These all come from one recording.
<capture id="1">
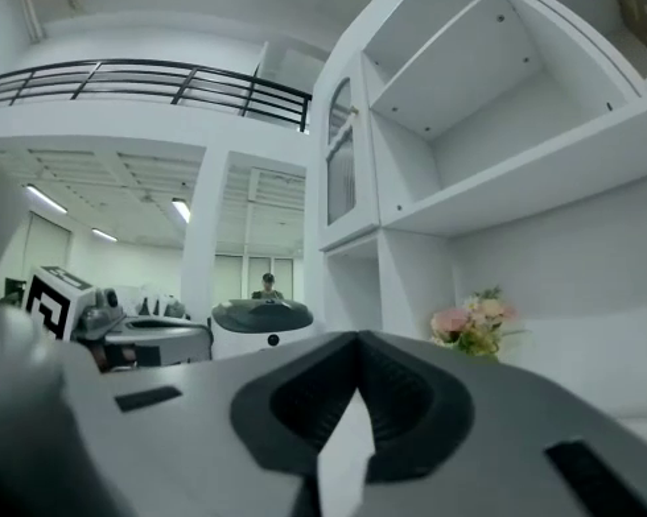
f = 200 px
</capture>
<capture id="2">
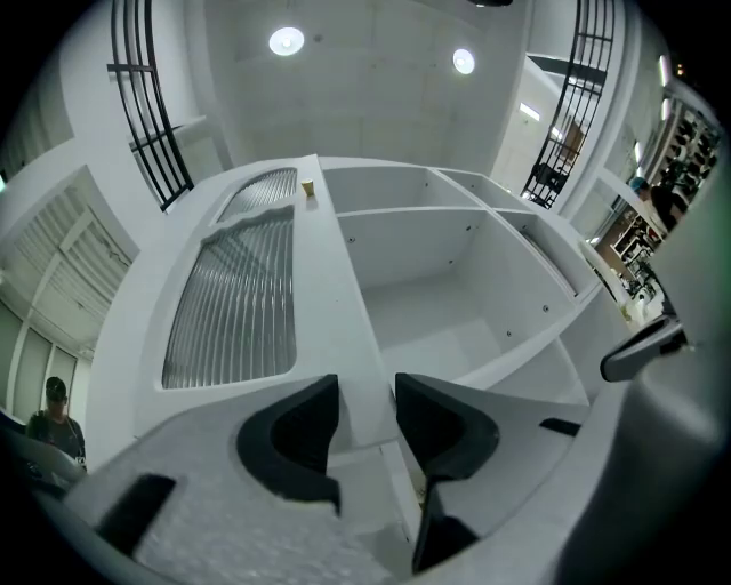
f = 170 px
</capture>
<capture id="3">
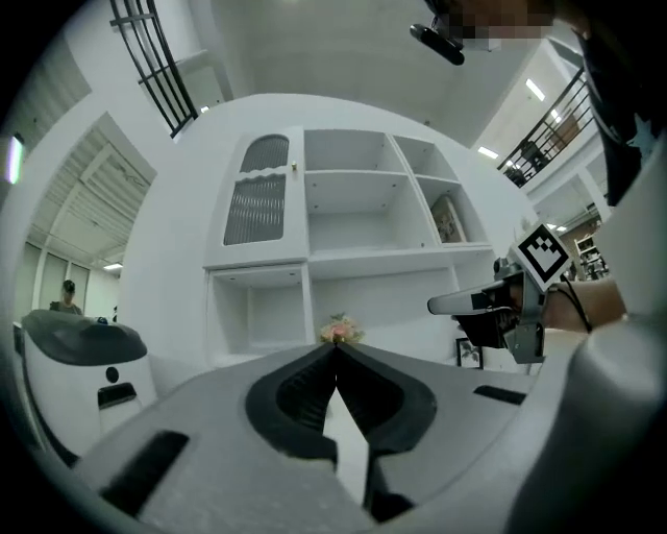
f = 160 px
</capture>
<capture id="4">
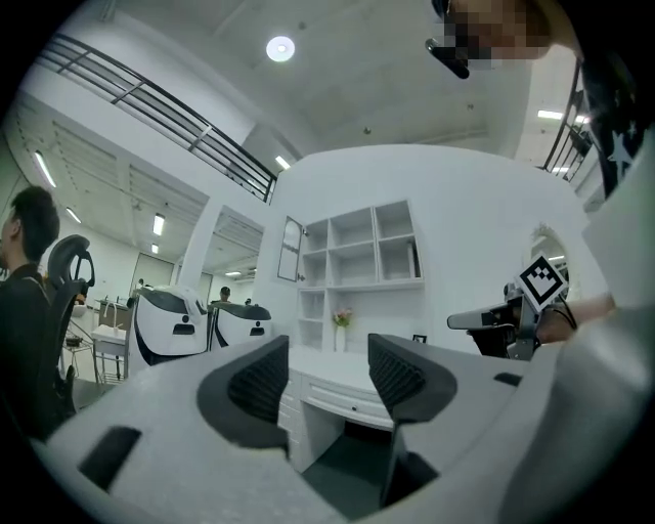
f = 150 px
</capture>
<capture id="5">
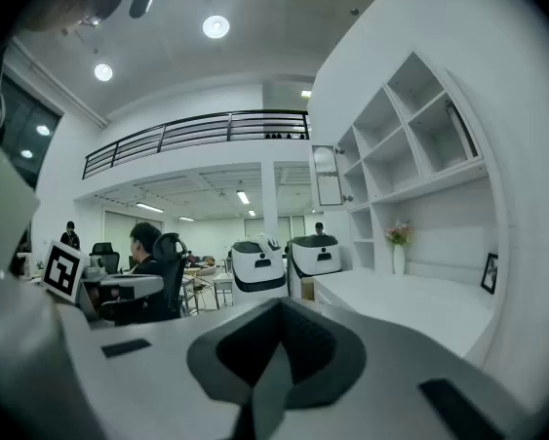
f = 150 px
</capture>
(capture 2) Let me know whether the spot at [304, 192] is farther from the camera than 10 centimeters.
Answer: Yes
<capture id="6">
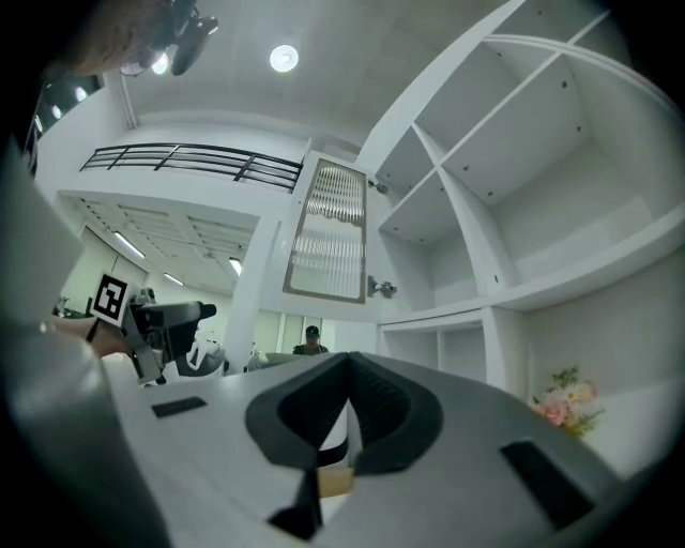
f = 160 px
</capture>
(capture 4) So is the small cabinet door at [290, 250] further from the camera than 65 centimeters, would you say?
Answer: Yes
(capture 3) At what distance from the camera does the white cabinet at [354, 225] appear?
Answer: 71.6 centimeters
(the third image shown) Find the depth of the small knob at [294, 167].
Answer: 46.3 centimeters
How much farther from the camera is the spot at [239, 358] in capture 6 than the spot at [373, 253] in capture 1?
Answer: 53.2 centimeters
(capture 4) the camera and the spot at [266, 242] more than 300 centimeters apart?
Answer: No
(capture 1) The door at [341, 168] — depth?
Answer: 55.3 centimeters
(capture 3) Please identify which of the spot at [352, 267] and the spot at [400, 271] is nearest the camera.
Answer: The spot at [352, 267]
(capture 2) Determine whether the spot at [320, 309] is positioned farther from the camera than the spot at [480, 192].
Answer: No
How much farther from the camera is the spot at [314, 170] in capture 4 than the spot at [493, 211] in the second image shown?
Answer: 189.3 centimeters
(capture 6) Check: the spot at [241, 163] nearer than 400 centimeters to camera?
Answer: Yes
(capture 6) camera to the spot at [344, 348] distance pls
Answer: 121.8 centimeters
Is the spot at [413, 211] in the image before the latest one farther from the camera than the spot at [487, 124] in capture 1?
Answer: Yes
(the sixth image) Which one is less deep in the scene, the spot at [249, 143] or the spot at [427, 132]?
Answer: The spot at [427, 132]
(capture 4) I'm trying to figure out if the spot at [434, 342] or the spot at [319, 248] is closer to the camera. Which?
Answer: The spot at [434, 342]
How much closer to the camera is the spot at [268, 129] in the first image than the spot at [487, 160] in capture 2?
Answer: 144.4 centimeters
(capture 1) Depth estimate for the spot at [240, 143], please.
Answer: 167.8 centimeters
